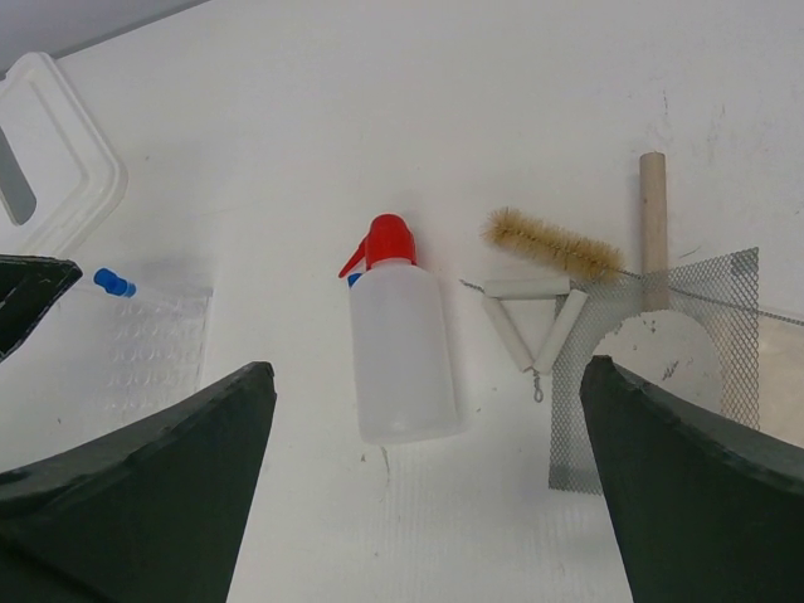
Horizontal direction for moving the white triangle near 531,320 to the bottle near 402,351? (left/right) Left
Reply with right or left: which side of the bottle near 402,351 is the wooden handle near 653,207 on in the image? Right
Which is it in the photo: is the brush near 552,244 to the left or to the right of the bottle near 402,351? Right
